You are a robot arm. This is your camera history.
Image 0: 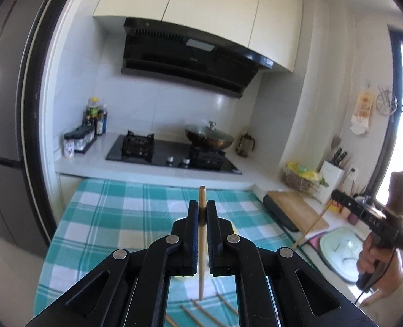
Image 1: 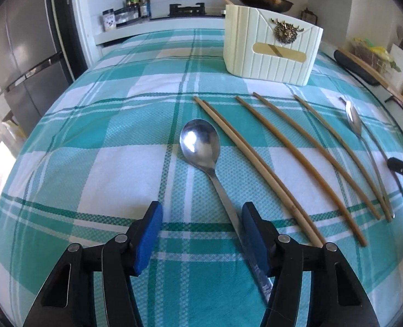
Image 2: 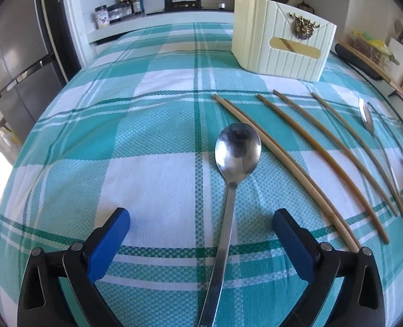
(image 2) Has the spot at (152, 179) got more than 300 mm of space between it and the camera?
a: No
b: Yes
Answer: a
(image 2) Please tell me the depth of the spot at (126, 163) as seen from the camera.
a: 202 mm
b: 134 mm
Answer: b
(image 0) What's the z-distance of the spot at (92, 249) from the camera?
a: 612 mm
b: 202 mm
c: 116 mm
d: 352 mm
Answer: d
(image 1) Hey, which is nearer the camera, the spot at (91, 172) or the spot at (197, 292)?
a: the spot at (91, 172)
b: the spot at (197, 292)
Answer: b
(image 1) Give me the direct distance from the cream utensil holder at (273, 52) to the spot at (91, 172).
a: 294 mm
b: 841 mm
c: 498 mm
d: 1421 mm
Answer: a
